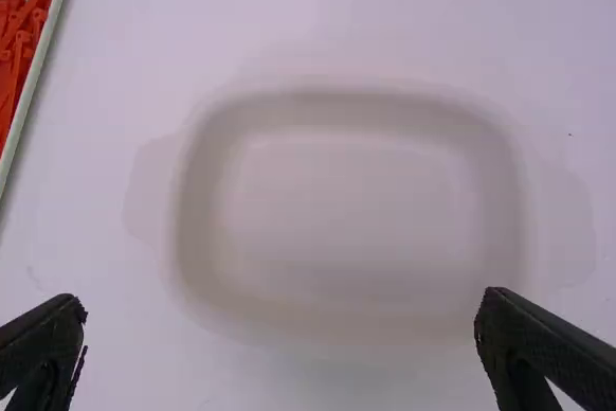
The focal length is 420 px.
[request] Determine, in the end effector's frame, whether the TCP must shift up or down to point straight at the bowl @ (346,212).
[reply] down
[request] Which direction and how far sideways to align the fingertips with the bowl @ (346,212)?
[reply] right by 0.040 meters
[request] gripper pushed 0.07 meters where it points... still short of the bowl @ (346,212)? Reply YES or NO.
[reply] YES
